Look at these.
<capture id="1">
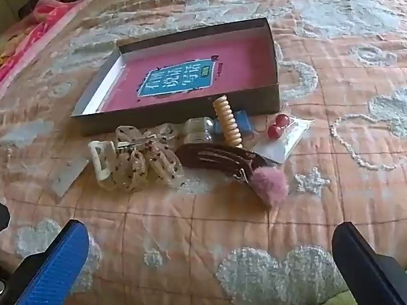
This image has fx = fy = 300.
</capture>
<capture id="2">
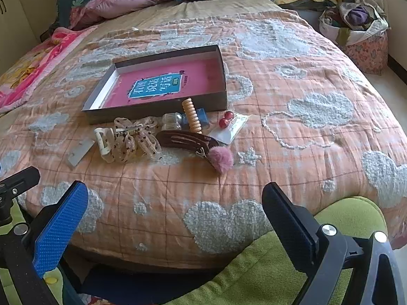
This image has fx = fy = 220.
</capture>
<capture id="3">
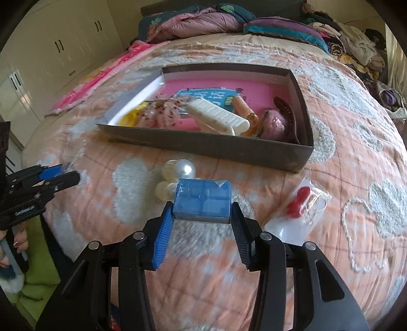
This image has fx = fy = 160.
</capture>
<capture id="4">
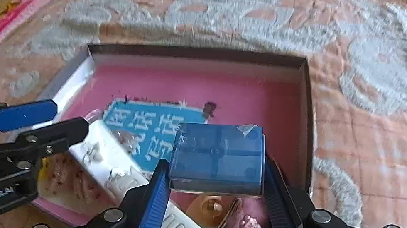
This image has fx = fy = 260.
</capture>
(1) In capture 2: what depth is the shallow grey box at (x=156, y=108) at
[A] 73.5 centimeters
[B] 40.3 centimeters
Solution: B
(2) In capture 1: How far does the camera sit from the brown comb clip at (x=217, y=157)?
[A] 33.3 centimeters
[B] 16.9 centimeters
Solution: A
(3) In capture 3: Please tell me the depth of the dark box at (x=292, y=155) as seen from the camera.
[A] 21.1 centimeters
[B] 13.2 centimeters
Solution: B
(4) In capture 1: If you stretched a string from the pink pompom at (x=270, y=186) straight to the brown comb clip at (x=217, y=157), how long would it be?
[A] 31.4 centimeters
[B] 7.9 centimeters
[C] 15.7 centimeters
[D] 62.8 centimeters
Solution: B
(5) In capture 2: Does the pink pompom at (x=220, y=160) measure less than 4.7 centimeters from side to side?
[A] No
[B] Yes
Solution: B
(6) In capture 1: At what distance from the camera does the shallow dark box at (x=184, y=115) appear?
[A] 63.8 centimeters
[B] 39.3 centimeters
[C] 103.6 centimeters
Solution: B
